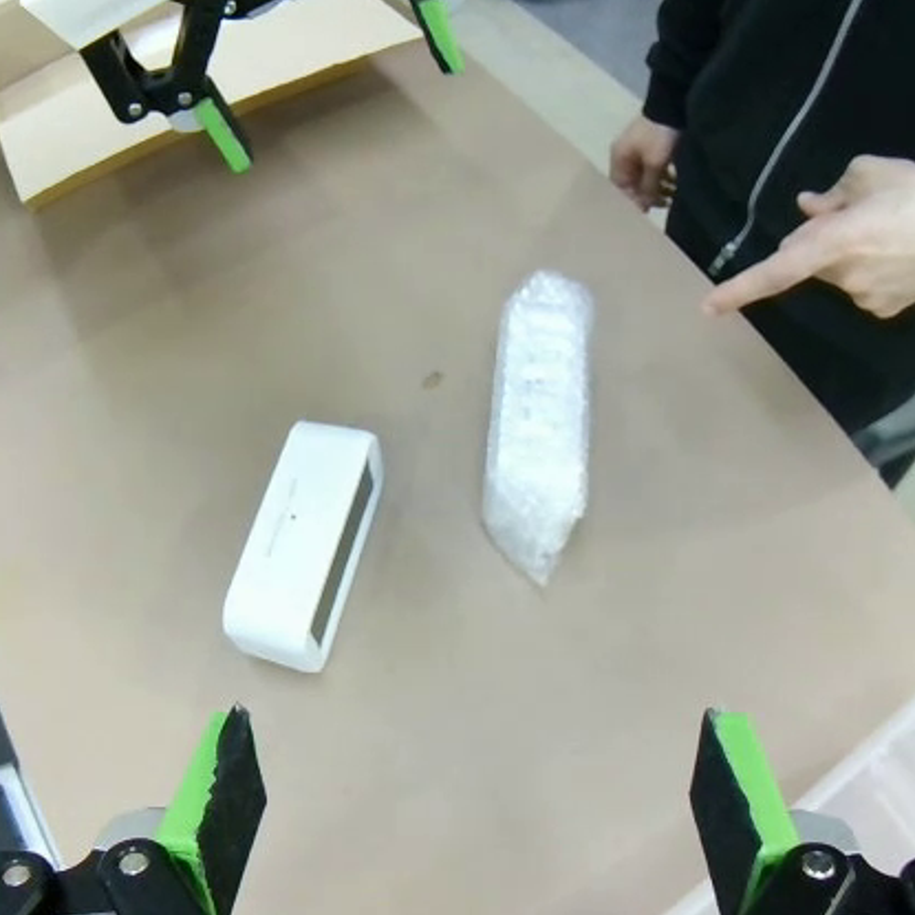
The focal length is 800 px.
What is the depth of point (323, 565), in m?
0.417
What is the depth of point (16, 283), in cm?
59.7
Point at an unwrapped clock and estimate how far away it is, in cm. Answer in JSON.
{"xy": [303, 541], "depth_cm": 42.1}
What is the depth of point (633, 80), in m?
2.096
